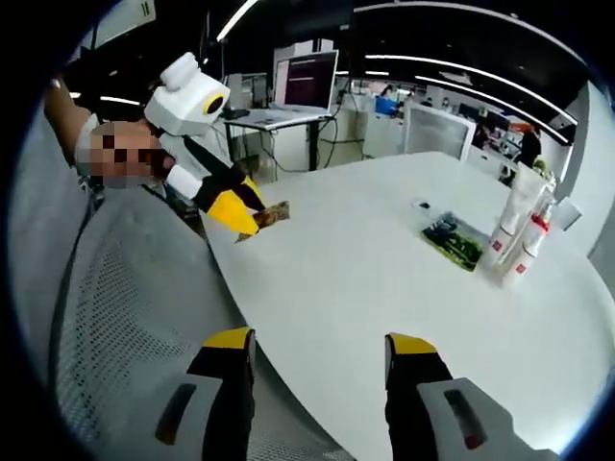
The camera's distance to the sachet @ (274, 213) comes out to 21 cm.
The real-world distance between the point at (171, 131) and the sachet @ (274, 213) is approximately 14 cm.
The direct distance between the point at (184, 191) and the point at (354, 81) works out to 578 cm.
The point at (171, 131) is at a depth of 12 cm.
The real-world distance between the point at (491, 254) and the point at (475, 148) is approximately 212 cm.
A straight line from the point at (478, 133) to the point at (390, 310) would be 260 cm long.
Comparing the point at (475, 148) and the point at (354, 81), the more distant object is the point at (354, 81).
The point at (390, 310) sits 21 cm from the camera.
